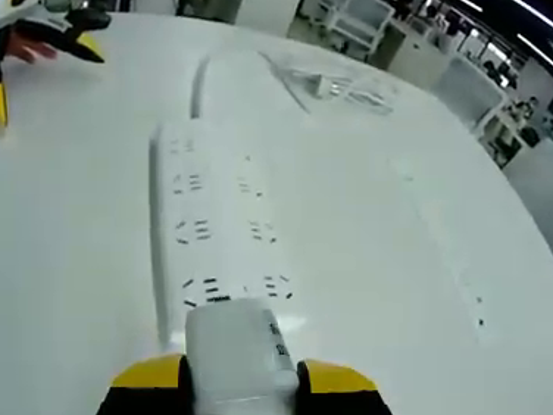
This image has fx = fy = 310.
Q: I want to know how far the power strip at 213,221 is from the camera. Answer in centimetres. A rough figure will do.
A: It's 22 centimeters away.
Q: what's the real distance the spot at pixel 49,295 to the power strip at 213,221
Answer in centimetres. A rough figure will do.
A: The distance is about 13 centimeters.
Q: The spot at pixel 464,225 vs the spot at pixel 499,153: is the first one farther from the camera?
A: No.
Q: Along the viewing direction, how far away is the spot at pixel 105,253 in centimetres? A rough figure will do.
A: About 20 centimeters from the camera.
